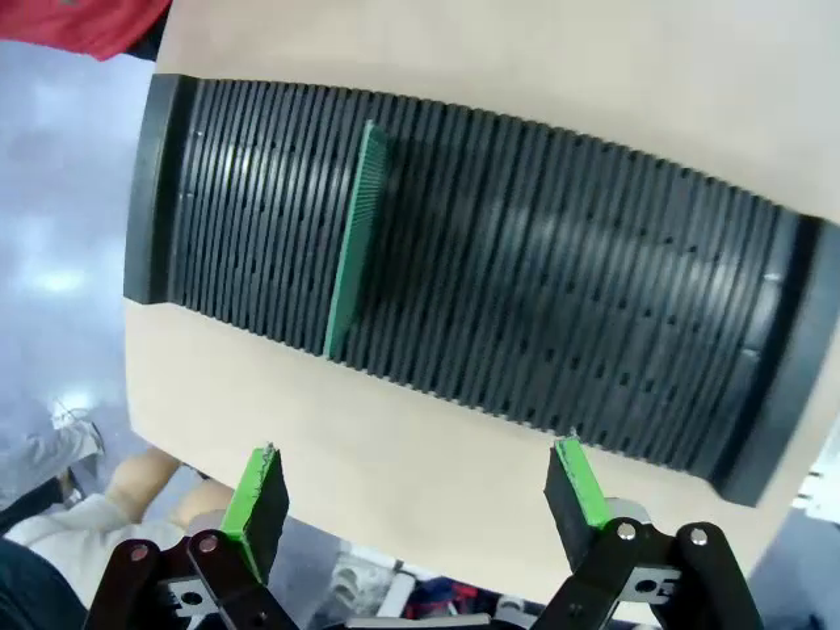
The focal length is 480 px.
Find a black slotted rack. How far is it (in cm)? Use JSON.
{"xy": [565, 281], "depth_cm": 26.3}
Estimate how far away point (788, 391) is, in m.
0.21
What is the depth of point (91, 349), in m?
1.64
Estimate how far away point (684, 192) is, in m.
0.23
